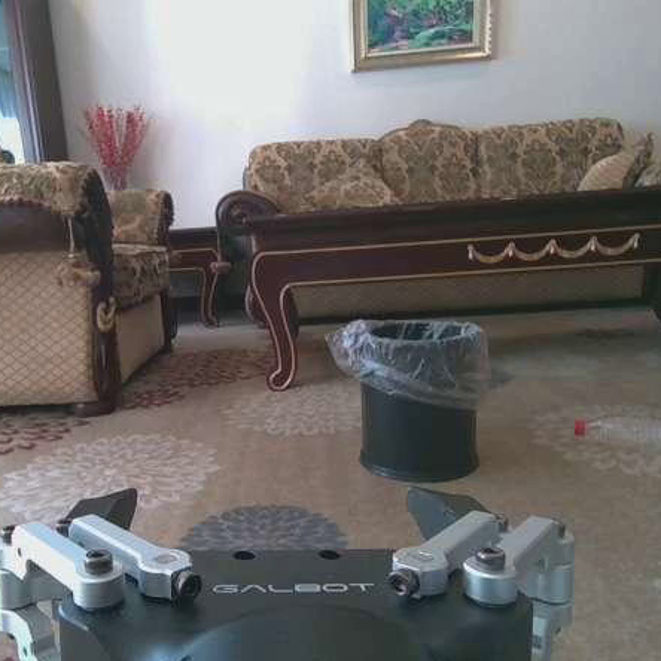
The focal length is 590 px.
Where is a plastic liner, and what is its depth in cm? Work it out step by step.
Location: (435, 363)
Edges: (338, 363), (488, 366)
Span in pixels = sqrt((488 - 338)**2 + (366 - 363)**2) = 150 px
Real span ~ 26.9 cm
Distance = focal length * real span / span in pixels = 590 * 26.9 / 150 = 105.8 cm
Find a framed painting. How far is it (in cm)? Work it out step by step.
Location: (398, 33)
Edges: (355, 35), (492, 35)
Span in pixels = 492 - 355 = 137 px
Real span ~ 77.7 cm
Distance = focal length * real span / span in pixels = 590 * 77.7 / 137 = 334.6 cm
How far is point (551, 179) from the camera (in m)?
3.145
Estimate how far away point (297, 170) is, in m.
3.296
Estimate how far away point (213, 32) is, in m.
3.462
